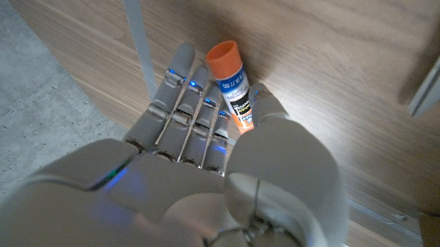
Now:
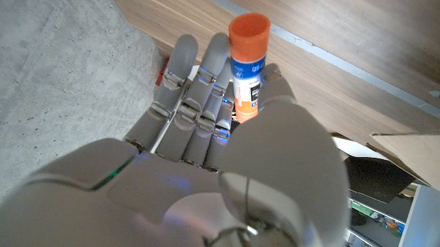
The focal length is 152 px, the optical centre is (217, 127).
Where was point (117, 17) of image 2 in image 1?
[91, 110]
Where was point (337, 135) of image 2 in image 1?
hidden
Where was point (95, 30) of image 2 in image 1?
[60, 124]
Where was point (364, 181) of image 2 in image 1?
out of view
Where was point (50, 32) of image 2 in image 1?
out of view
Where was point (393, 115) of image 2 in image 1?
[367, 226]
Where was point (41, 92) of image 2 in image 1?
out of view
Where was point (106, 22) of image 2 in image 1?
[76, 116]
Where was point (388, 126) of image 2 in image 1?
[366, 233]
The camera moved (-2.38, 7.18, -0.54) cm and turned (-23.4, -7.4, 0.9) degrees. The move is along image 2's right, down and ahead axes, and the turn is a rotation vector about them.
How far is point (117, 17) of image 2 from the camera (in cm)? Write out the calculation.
Match in image 1: (91, 110)
Lens distortion: small, but non-square pixels can throw off triangulation
Depth by eye ≈ 43.6 cm
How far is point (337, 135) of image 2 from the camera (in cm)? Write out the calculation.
Match in image 1: hidden, so can't triangulate
Depth by eye ≈ 63.6 cm
